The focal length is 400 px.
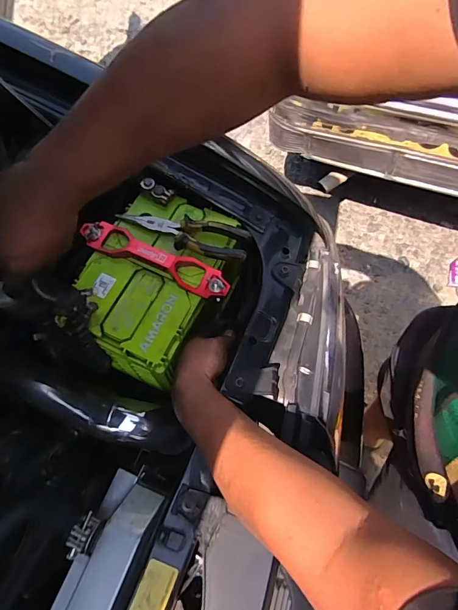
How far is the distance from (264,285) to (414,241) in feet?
4.439

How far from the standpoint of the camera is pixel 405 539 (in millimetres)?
292

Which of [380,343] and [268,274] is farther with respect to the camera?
[380,343]

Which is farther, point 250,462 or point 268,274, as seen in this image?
point 268,274

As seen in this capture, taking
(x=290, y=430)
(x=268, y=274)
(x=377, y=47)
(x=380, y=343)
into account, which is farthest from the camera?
(x=380, y=343)

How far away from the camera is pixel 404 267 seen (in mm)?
1619

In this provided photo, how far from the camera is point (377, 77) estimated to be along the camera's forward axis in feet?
0.764

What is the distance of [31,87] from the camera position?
1.927ft

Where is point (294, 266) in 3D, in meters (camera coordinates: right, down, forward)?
(0.094, -0.055, 0.573)

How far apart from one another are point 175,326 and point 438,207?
5.470ft

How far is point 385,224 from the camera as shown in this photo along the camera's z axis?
1.718 meters

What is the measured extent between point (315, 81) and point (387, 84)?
0.045 m

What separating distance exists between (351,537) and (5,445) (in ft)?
2.056

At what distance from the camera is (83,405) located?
1.825ft

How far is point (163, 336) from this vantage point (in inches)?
20.29

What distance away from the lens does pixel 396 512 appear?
631mm

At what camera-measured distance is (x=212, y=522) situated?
451 mm

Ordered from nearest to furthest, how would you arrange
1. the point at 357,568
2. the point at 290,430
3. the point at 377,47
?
1. the point at 377,47
2. the point at 357,568
3. the point at 290,430

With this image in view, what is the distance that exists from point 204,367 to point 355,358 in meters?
0.409

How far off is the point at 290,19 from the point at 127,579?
540mm

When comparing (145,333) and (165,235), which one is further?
(165,235)

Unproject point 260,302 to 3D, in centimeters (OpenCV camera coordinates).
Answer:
(4.4, -0.3, 55.7)

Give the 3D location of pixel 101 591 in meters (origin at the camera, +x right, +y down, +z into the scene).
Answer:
(-0.140, 0.314, 0.435)
